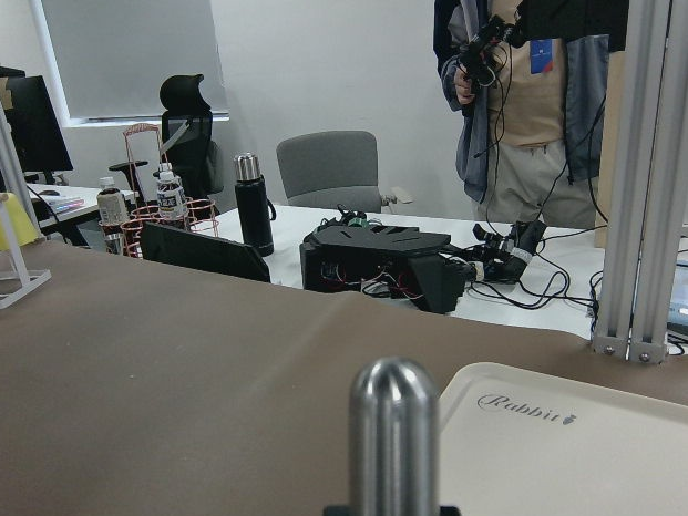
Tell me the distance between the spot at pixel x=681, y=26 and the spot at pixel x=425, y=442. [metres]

about 0.468 m

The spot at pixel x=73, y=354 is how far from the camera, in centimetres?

about 66.8 cm

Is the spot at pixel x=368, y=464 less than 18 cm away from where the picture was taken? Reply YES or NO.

YES

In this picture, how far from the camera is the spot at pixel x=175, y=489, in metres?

about 0.435 m

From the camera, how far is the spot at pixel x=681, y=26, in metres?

about 0.420 m

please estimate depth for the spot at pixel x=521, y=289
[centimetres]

about 95.8 cm

